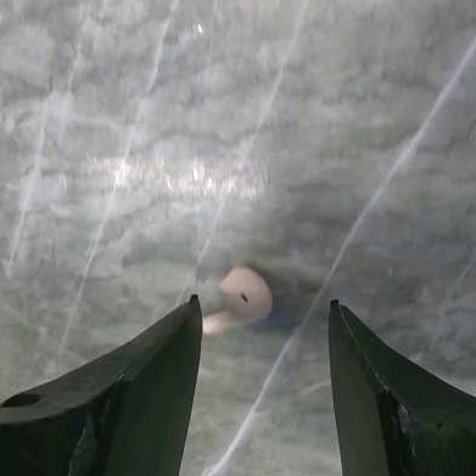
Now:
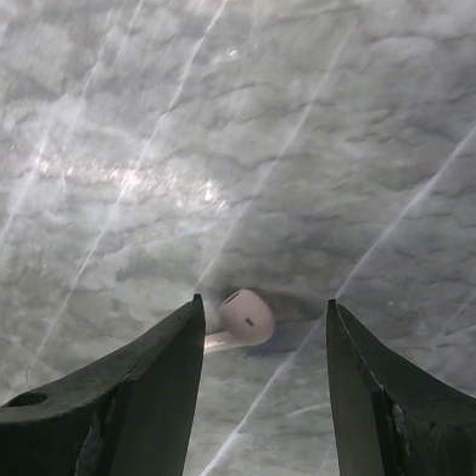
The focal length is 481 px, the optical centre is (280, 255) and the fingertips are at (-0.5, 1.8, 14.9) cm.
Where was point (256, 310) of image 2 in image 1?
[254, 287]
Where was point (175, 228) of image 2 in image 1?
[169, 210]
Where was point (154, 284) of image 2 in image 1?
[157, 267]
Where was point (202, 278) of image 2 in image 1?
[201, 258]
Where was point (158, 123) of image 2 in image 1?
[140, 108]
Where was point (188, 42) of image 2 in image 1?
[156, 23]
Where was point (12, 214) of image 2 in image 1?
[24, 211]
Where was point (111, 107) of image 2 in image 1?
[95, 98]
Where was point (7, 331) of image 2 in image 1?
[35, 323]
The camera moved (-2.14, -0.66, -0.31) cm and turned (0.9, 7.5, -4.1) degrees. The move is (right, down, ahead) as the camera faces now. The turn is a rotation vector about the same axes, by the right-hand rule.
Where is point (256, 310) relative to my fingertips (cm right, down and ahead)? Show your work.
Match in image 1: (254, 287)
Lens distortion: small
Corrected for the turn = (254, 287) rotated by (-0.9, -7.5, 4.1) degrees = (187, 291)
Disparity in x = 187 - 256 = -69 px
Pixels from centre = 187 - 280 = -93 px
Depth = (focal length * move right - pixels from centre * move ahead) / disparity = (481 * (-2.14) - (-93) * (-0.31)) / (-69) = (-1029.34 - 28.83) / (-69) = -1058.17 / (-69) = 15.3 cm
Right of the camera = (x - centre x) * depth / focal length = (256 - 280) * 15.3 / 481 = -0.8 cm
Down from the camera = (y - centre y) * depth / focal length = (310 - 255) * 15.3 / 481 = 1.7 cm
Offset = (right, down, depth) - fingertips = (-0.8, 1.7, 15.3) - (-0.5, 1.8, 14.9) = (-0.3, -0.1, 0.4) cm
Between the fingers? yes
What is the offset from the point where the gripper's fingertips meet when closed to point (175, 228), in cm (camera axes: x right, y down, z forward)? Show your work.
Match in image 1: (169, 210)
Lens distortion: small
Corrected for the turn = (169, 210) rotated by (-0.9, -7.5, 4.1) degrees = (104, 206)
Disparity in x = 104 - 175 = -71 px
Pixels from centre = 104 - 280 = -176 px
Depth = (focal length * move right - pixels from centre * move ahead) / disparity = (481 * (-2.14) - (-176) * (-0.31)) / (-71) = (-1029.34 - 54.56) / (-71) = -1083.9 / (-71) = 15.3 cm
Right of the camera = (x - centre x) * depth / focal length = (175 - 280) * 15.3 / 481 = -3.3 cm
Down from the camera = (y - centre y) * depth / focal length = (228 - 255) * 15.3 / 481 = -0.9 cm
Offset = (right, down, depth) - fingertips = (-3.3, -0.9, 15.3) - (-0.5, 1.8, 14.9) = (-2.8, -2.7, 0.4) cm
Between the fingers? no
